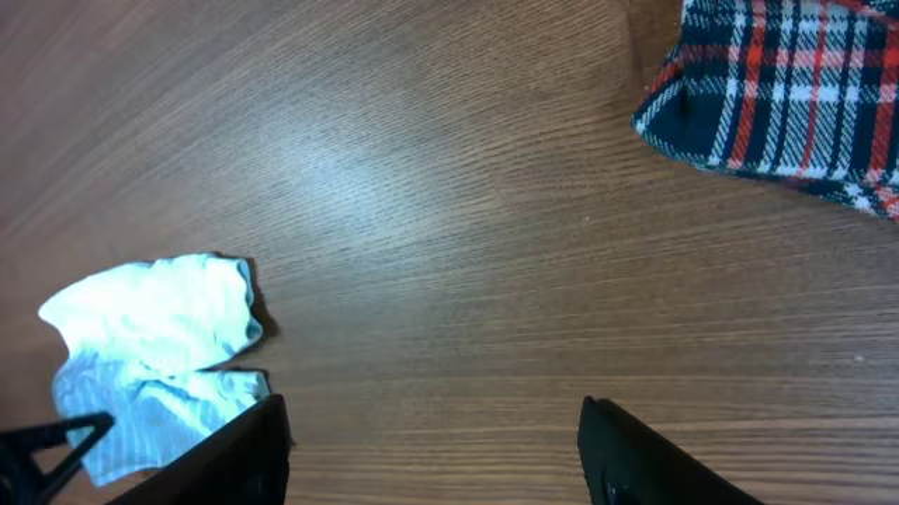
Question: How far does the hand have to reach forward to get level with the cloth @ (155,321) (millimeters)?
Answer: Approximately 248 mm

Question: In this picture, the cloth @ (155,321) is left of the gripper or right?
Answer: Left

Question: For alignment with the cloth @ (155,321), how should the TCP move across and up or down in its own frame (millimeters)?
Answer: 246 mm left / 142 mm down

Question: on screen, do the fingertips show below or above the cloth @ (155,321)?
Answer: Below

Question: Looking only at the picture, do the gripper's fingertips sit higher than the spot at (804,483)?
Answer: Yes

